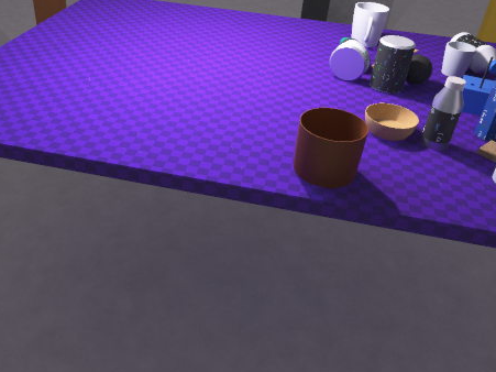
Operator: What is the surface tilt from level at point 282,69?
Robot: 0°
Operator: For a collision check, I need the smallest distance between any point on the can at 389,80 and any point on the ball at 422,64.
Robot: 1 cm
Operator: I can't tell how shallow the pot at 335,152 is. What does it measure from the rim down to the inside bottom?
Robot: 8 cm
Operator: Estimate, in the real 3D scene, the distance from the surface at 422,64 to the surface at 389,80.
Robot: 10 cm
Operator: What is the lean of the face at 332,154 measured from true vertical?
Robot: 1°
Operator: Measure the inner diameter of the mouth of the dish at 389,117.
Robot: 9 cm
